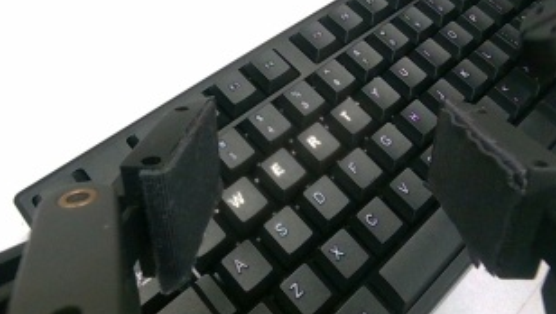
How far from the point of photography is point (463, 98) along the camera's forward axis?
0.170 metres

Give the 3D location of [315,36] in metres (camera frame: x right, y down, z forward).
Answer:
(0.017, -0.055, 0.180)

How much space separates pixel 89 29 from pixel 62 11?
0.020m

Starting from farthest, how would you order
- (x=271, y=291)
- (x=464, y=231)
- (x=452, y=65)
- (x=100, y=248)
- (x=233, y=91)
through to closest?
(x=452, y=65) > (x=233, y=91) > (x=271, y=291) > (x=464, y=231) > (x=100, y=248)

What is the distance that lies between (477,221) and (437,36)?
0.423 feet

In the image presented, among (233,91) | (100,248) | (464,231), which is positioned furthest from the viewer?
(233,91)

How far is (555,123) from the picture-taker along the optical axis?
17.0cm

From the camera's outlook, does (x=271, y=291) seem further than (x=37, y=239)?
Yes

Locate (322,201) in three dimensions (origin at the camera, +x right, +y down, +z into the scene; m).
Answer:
(0.017, 0.016, 0.144)

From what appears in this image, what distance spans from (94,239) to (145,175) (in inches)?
0.59

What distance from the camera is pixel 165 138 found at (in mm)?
90

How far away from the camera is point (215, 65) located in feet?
0.642

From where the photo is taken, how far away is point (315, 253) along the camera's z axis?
139mm

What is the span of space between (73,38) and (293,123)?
0.121 metres

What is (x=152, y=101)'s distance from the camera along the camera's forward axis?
0.183m

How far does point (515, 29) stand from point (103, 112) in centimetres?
20.3

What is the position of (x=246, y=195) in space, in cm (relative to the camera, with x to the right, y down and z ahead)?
(-1.1, 1.4, 14.4)

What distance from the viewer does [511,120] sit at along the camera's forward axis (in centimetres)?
17.2

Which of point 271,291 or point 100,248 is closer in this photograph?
point 100,248

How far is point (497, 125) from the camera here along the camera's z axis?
3.56 inches

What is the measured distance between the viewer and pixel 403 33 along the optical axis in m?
0.190

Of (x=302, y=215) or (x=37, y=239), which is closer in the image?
(x=37, y=239)

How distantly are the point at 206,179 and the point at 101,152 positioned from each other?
6.8cm
